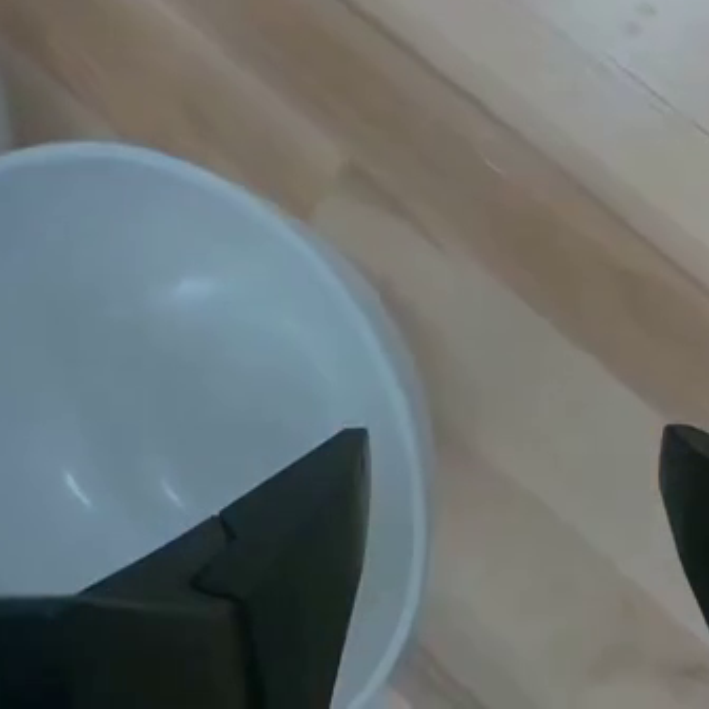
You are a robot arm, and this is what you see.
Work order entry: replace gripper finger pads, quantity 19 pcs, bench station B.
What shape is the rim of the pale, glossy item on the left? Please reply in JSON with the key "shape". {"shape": "round"}
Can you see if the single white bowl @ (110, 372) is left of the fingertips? Yep.
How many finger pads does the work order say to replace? The work order says to replace 19 pcs.
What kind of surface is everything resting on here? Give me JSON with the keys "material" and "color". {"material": "wood", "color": "light brown"}
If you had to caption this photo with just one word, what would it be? Bowl
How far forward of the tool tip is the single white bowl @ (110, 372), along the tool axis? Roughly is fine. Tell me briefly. About 98 millimeters.
